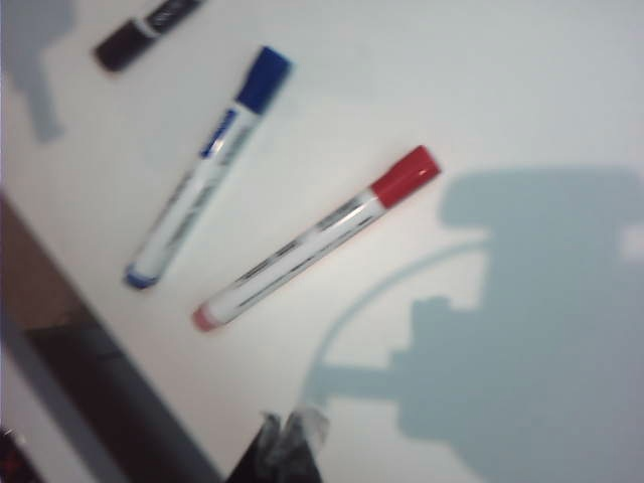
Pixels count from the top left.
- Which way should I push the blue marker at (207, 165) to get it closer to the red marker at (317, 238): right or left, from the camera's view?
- right
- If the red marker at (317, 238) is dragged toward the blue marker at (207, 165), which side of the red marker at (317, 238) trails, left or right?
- right
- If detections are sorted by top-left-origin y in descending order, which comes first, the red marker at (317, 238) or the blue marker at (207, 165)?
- the red marker
